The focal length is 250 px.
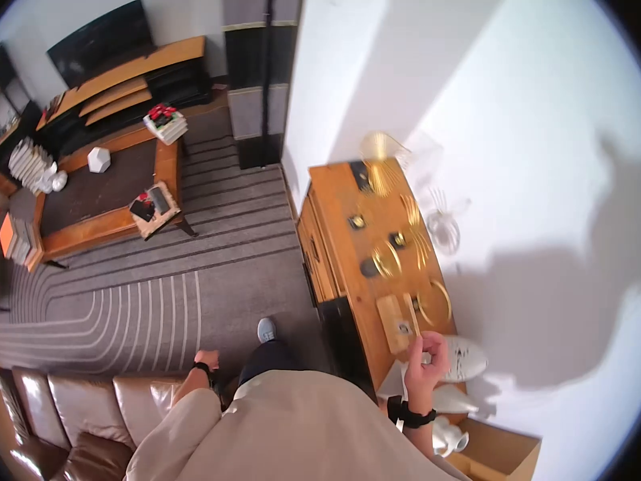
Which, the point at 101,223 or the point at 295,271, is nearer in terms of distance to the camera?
the point at 101,223

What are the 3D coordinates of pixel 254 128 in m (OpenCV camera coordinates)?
(-0.383, -0.663, 1.311)

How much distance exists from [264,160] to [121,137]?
1.089 metres

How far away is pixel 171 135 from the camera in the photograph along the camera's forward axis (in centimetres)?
116.4

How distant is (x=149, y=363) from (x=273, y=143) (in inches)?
69.02

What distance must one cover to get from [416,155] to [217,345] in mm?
1540

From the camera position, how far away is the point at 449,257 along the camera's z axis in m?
0.855

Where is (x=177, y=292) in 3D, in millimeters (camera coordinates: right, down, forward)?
(-939, 350, 1412)

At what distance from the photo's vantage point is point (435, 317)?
0.782 m

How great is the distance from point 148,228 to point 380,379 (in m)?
1.245

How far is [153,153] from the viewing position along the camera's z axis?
1172 mm

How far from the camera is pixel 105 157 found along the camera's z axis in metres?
0.994

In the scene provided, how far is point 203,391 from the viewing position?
0.289 meters

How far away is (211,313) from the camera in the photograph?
4.660 feet

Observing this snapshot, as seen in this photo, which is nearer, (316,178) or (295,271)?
(316,178)

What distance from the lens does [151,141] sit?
1.208 meters

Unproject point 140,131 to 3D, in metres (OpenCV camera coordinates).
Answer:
(-1.177, -0.725, 1.184)

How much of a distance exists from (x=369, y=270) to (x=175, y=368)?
1.409 meters

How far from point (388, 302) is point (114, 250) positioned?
1.661 metres

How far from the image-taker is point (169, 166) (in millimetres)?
1181
